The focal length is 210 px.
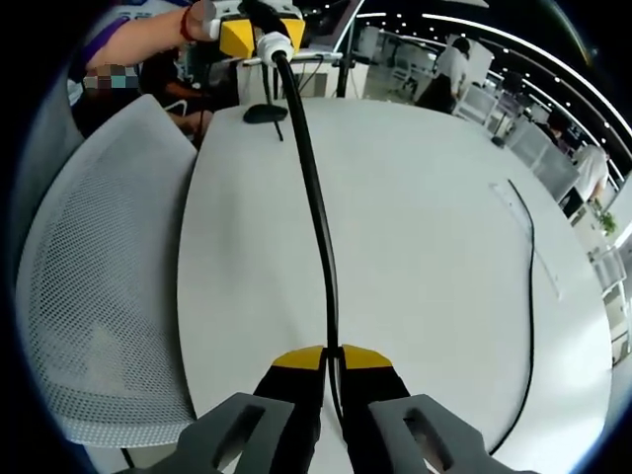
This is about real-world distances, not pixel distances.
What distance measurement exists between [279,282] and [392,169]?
0.25 m

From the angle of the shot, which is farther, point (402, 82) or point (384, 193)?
point (402, 82)

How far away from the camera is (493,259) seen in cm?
23.3

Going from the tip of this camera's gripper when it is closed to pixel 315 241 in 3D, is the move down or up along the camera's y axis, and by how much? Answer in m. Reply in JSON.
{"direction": "up", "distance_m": 0.066}

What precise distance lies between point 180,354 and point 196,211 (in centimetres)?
17.3

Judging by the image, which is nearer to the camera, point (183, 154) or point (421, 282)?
point (421, 282)

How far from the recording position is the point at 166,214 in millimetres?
229

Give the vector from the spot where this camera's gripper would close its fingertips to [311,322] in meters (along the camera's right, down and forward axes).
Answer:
(-0.015, 0.004, 0.047)

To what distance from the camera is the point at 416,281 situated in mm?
204

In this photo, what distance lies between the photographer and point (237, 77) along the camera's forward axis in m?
1.25

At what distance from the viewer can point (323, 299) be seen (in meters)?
0.19

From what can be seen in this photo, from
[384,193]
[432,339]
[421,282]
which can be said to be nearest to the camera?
[432,339]

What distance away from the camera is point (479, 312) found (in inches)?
7.34

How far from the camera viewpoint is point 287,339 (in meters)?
0.16

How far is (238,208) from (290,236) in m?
0.08

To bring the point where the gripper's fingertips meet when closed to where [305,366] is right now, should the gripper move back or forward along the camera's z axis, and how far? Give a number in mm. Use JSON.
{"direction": "back", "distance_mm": 44}

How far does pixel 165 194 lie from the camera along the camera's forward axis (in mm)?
235

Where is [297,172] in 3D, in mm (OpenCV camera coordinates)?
(-38, -104, 285)

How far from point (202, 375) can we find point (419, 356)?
19.2 cm

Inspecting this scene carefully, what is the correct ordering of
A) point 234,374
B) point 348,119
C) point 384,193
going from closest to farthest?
point 234,374 → point 384,193 → point 348,119

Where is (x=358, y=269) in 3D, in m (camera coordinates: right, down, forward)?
(0.034, 0.023, 0.207)

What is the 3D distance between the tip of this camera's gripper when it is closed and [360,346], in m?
0.05

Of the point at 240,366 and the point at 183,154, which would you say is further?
the point at 183,154

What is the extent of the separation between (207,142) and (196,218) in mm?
213

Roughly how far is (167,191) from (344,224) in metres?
0.26

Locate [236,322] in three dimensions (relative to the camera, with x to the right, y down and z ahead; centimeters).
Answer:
(-7.7, 6.8, 16.5)

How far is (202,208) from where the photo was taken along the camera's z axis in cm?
23.6
